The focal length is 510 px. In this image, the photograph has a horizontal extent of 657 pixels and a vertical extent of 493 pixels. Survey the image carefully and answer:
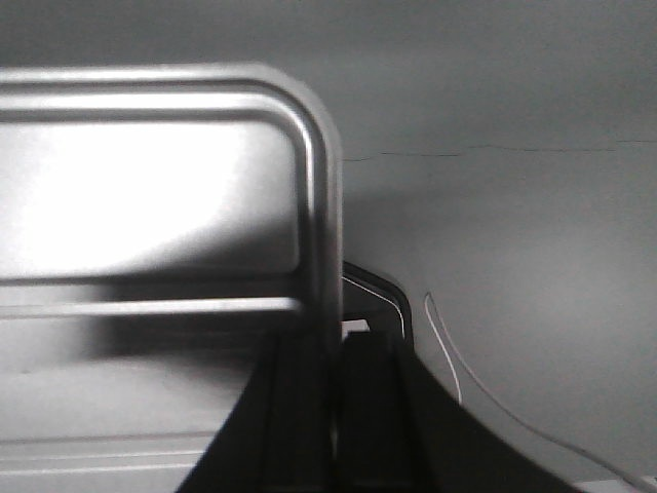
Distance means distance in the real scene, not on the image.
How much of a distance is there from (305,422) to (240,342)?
49mm

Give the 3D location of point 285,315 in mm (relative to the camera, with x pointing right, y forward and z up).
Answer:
(-10, 124, -21)

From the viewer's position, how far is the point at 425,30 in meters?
0.91

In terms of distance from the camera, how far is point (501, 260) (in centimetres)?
101.7

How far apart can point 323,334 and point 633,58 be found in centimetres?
105.1

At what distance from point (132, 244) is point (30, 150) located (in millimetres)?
31

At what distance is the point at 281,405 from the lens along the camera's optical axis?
0.287 ft

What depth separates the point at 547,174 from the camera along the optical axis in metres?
0.98

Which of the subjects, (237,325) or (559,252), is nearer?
(237,325)

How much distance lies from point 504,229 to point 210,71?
971 millimetres

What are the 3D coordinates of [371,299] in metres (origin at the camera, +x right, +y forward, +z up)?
(0.083, 0.977, -0.135)

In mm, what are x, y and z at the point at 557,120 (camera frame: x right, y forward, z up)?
(429, 955, 203)

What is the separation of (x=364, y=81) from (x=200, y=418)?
0.86m

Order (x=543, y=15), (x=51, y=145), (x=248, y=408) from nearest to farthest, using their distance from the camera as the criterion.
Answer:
(x=248, y=408) < (x=51, y=145) < (x=543, y=15)

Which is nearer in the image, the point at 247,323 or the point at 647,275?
the point at 247,323

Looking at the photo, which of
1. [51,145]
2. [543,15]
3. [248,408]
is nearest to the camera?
[248,408]

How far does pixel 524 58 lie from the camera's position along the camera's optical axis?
931 millimetres

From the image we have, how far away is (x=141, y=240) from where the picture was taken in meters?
0.12

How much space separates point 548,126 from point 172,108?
970mm

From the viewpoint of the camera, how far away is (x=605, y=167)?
98.3 cm

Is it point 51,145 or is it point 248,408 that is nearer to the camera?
point 248,408

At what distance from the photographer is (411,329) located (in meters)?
1.00

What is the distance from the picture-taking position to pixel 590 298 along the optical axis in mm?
1038
